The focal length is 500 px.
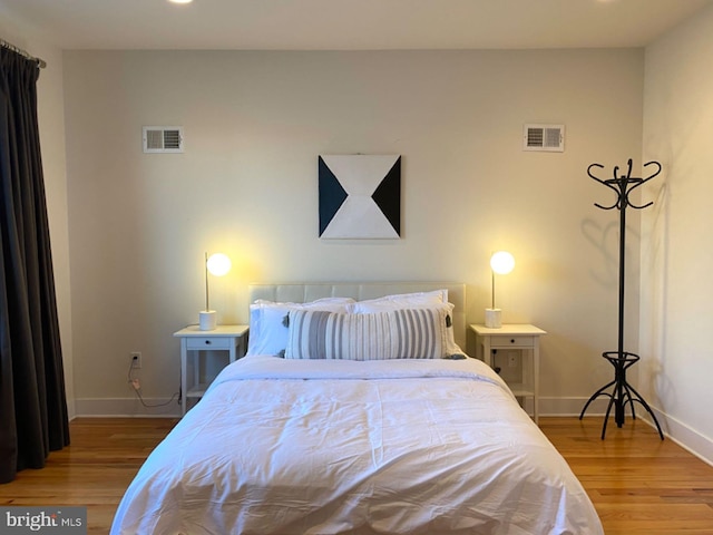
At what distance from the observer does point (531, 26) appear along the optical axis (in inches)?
123

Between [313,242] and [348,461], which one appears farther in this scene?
[313,242]

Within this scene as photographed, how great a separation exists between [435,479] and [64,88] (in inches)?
140

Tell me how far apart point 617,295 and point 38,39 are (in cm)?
431

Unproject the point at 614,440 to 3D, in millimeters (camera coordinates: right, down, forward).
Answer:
(1641, 1102, 3182)

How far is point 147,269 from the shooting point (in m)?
3.62

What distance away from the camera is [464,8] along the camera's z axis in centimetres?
288

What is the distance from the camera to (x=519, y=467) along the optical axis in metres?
1.68

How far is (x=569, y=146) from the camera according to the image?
3568 mm

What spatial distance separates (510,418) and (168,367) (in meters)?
2.59

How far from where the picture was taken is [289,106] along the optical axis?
3561 millimetres

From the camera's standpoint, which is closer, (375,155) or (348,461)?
(348,461)

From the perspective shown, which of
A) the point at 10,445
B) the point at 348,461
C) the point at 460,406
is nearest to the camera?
the point at 348,461

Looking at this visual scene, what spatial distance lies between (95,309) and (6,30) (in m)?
1.84

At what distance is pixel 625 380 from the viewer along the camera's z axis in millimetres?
3504

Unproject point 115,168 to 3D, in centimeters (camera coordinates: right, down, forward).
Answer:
(-173, -71, 358)

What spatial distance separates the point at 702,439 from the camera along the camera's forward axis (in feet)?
9.68

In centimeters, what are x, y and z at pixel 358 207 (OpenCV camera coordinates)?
(1, -43, 357)

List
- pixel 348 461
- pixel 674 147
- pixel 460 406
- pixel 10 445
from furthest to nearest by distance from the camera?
pixel 674 147 > pixel 10 445 > pixel 460 406 > pixel 348 461

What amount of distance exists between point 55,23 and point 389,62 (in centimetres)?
214

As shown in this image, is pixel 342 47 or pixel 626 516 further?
pixel 342 47

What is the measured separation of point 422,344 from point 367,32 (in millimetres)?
2020

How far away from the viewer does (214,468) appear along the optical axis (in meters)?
1.69
